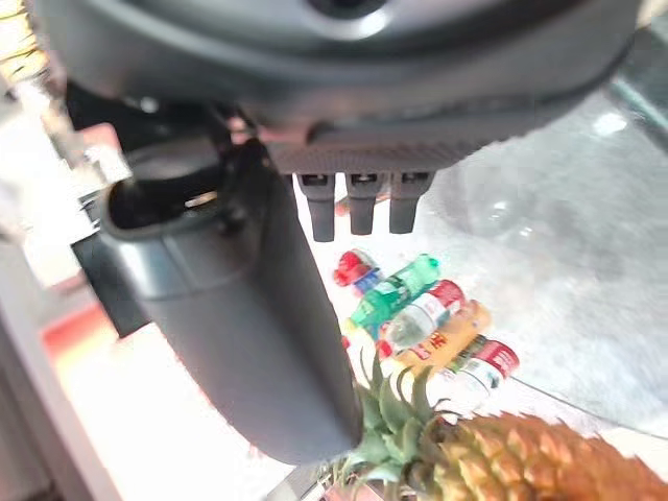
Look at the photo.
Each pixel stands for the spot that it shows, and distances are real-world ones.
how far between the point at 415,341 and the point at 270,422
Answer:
43.2cm
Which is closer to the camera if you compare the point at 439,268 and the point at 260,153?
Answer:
the point at 260,153
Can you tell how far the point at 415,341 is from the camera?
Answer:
47.3cm
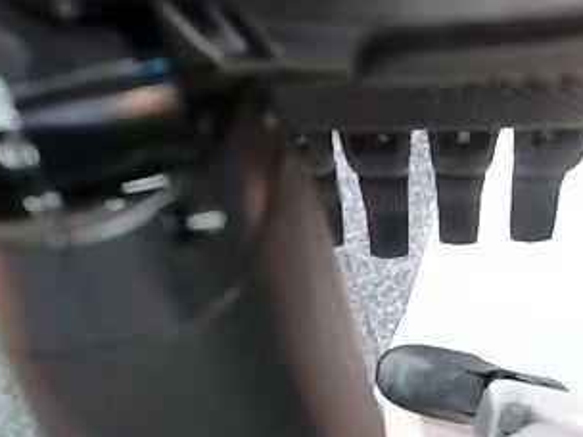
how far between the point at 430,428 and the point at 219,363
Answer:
54.0cm
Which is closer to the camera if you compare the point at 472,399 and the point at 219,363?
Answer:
the point at 219,363
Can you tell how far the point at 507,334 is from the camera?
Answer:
52.4cm
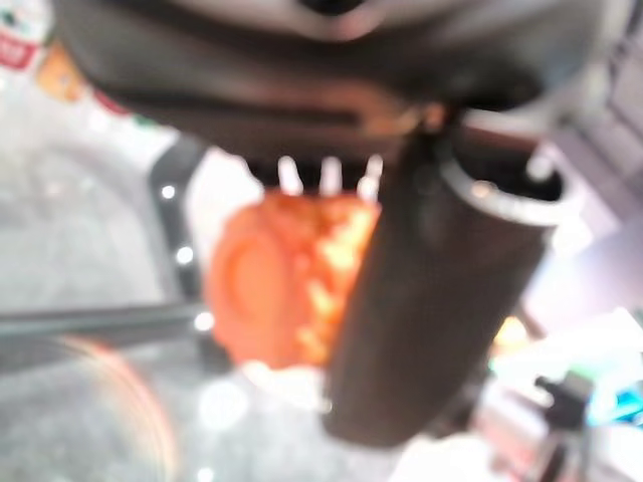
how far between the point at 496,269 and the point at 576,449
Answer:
31.3cm
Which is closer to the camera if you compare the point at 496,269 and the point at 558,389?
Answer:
the point at 496,269
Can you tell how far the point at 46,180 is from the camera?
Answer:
65.8cm
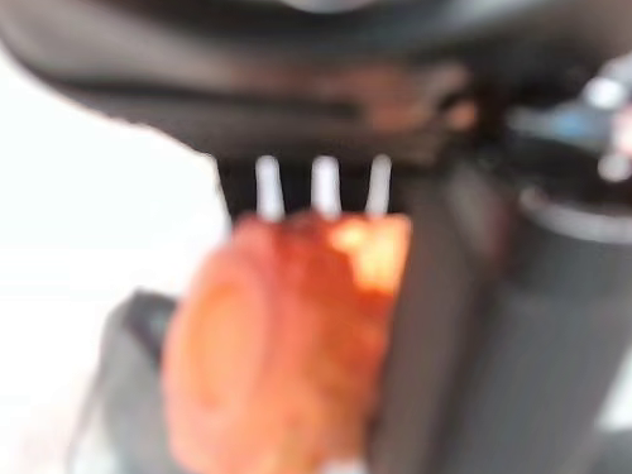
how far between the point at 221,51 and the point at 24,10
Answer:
2.0cm
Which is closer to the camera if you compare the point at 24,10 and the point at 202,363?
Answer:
the point at 24,10
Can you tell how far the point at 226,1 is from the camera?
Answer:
4.2cm
